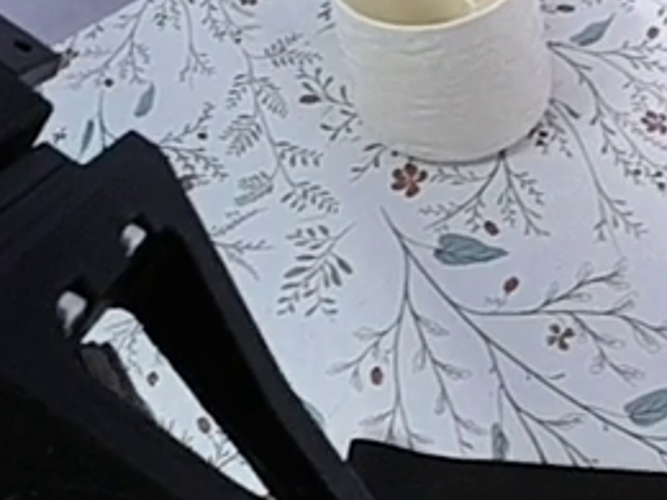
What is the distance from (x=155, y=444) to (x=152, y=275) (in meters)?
0.036

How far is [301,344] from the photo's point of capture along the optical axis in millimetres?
385

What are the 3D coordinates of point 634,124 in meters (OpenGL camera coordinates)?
(0.148, 0.064, -0.413)

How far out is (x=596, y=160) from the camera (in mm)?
405

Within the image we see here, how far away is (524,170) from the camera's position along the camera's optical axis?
41.0 centimetres

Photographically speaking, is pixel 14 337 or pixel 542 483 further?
pixel 542 483

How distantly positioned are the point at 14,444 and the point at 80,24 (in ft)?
1.909

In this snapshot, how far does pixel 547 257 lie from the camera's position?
15.05 inches

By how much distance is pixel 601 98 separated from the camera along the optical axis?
42.5 centimetres

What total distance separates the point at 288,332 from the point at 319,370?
25 millimetres

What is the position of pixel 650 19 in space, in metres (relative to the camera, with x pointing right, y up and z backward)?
(0.173, 0.127, -0.448)

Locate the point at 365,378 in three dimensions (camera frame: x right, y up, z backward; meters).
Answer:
(0.014, -0.054, -0.369)

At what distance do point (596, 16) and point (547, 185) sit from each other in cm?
12.0

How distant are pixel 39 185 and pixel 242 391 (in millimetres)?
42

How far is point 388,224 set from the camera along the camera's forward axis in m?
0.410

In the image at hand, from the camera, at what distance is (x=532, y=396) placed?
349mm

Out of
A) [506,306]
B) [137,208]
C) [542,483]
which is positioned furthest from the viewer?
[506,306]

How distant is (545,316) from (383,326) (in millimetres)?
70

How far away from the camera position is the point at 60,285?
0.314 ft

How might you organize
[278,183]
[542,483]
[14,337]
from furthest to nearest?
[278,183] → [542,483] → [14,337]

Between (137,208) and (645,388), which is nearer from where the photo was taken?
(137,208)

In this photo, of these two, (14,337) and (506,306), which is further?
(506,306)

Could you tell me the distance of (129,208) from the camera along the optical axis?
0.383ft
